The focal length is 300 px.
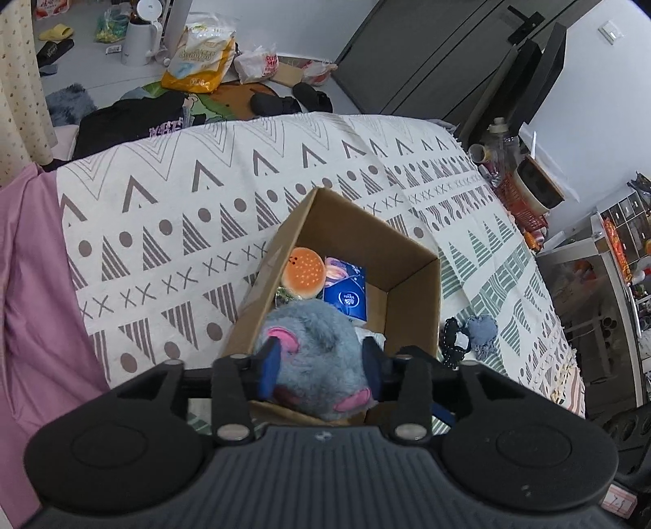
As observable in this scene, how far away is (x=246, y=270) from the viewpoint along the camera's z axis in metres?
0.310

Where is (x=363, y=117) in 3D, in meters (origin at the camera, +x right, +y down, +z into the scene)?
(0.080, -0.301, 0.537)

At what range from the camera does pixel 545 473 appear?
37 millimetres

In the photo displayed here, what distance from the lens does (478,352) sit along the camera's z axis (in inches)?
15.70

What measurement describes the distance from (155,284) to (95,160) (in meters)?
0.170

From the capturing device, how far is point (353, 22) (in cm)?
116.4

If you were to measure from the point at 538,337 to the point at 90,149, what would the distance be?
1178 millimetres

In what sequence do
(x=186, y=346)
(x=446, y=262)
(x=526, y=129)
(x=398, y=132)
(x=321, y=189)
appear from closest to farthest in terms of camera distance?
(x=186, y=346) → (x=321, y=189) → (x=446, y=262) → (x=398, y=132) → (x=526, y=129)

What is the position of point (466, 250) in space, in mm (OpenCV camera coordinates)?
(263, -38, 509)

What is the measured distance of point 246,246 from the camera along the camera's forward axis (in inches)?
12.69

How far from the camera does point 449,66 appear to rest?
3.331ft

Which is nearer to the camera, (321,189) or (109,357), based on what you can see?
(109,357)

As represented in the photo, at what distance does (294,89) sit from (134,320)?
131.9 cm

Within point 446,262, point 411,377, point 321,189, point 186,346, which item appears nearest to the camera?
point 411,377

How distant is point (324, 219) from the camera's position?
12.10 inches

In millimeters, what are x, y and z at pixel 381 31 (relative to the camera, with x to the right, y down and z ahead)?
(297, -1216, 1162)

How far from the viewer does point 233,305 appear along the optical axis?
28.8cm

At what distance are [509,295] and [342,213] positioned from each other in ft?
1.416

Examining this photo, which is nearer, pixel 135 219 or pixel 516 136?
pixel 135 219

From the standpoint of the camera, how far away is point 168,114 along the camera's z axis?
71.8cm

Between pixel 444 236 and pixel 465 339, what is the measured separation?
197mm

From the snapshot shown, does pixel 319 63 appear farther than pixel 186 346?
Yes

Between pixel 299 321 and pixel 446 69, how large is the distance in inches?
53.40
